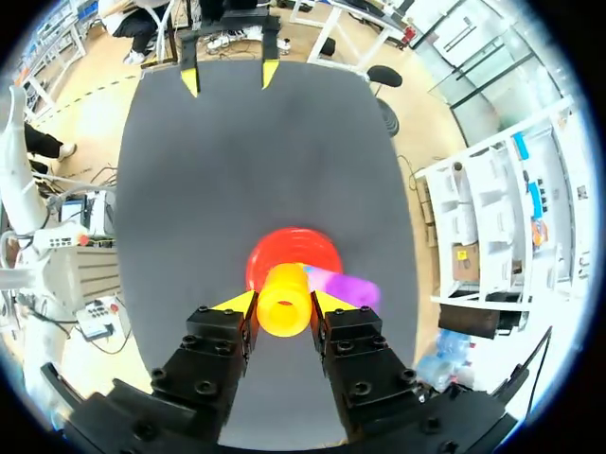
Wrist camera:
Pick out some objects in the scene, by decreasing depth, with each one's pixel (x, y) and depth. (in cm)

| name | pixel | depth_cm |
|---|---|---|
| brown box | [422, 189] | 140.0 |
| brown box | [426, 207] | 137.5 |
| brown box | [432, 240] | 133.7 |
| black stool | [381, 75] | 82.6 |
| red plate | [310, 247] | 34.7 |
| purple plastic object | [358, 292] | 16.1 |

